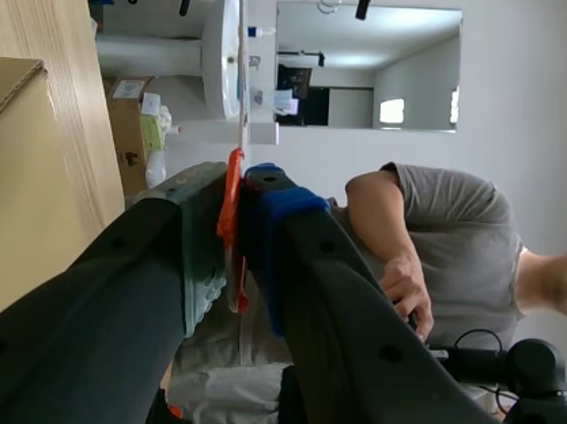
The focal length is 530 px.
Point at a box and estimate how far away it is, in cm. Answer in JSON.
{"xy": [124, 93], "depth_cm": 212.2}
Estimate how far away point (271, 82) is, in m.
2.518
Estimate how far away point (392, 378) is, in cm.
6.3
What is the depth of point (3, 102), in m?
0.155
